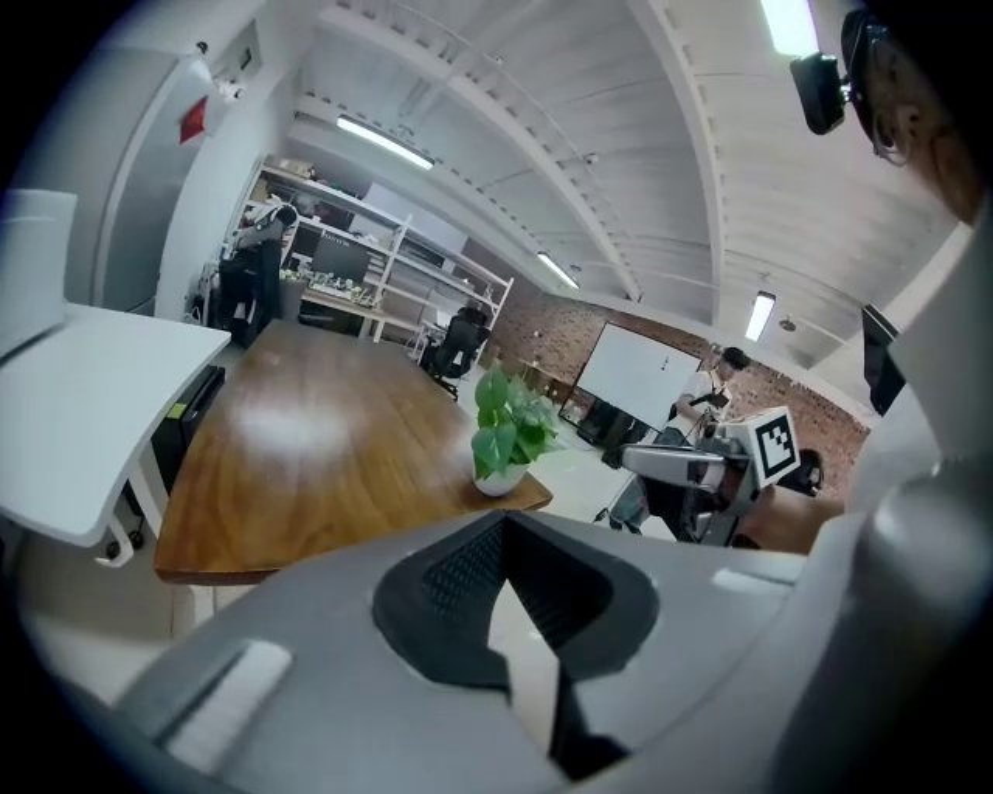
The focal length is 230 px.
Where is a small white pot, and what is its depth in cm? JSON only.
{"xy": [498, 484], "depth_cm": 38.4}
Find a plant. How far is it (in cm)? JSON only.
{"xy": [515, 421], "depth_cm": 33.2}
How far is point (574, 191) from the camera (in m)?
2.07
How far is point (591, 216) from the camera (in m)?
2.36
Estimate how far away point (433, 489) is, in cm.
35.3
